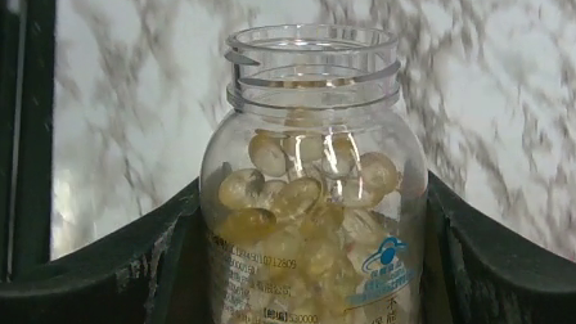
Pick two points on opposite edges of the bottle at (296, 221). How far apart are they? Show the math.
Real span ≈ 4.6 cm
Edge pixels: (206, 221), (423, 221)
Apparent span = 423 − 206 = 217 px
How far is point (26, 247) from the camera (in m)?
0.45
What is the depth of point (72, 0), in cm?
55.8
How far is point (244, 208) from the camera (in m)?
0.10
